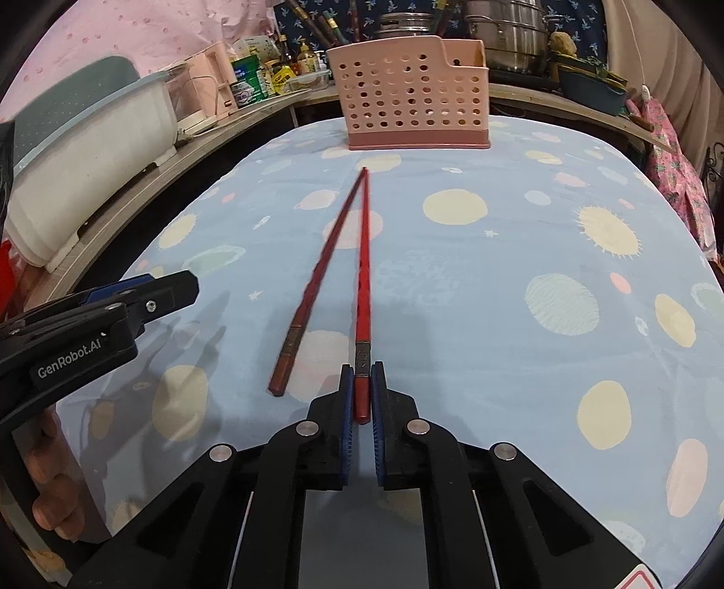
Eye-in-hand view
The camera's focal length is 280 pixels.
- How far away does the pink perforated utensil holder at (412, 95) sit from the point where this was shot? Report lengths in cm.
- About 25.5 cm
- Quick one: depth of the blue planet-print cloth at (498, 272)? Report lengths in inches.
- About 6.1 in
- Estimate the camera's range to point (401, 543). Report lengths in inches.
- About 3.1 in
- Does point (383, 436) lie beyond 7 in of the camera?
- No
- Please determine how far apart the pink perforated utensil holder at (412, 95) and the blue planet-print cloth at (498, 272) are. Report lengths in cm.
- About 24.3 cm
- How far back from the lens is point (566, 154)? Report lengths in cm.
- About 25.7 cm
